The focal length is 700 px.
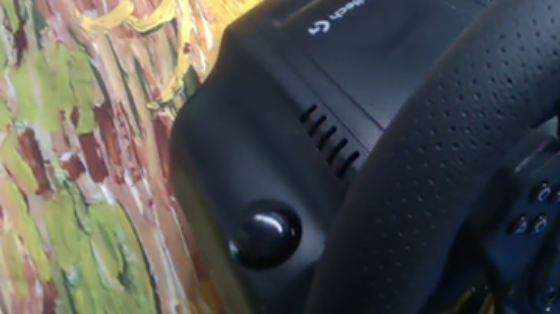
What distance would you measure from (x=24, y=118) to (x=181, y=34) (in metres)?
0.113

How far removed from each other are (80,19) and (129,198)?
13.0 cm

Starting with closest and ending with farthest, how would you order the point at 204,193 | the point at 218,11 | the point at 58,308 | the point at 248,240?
1. the point at 248,240
2. the point at 204,193
3. the point at 58,308
4. the point at 218,11

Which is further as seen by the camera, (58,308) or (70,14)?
(70,14)

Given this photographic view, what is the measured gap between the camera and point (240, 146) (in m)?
0.328

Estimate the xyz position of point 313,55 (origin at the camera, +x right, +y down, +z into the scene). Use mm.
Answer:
(15, -47, 324)

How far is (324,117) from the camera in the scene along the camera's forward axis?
29.5cm

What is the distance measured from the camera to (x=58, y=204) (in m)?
0.452

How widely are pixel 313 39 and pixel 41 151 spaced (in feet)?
0.710

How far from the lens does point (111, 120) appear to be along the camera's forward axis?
0.465m

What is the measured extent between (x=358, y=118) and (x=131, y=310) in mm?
217

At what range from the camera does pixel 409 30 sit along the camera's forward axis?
309 mm

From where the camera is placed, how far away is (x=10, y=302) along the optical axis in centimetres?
43.4

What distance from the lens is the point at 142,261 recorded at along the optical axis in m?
0.438

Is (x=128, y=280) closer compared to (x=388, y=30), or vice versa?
(x=388, y=30)

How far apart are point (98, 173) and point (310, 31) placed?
0.188m

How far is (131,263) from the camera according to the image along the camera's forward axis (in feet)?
1.437

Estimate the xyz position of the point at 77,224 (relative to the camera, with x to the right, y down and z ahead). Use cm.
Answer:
(-12.3, 4.2, 44.7)

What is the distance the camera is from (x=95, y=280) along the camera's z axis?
0.436 m

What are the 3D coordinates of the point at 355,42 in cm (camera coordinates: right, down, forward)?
(3.4, -5.2, 31.7)

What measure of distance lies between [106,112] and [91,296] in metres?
0.116

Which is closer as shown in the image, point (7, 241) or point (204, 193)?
point (204, 193)

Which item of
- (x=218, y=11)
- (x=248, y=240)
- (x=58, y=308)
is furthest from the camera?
(x=218, y=11)
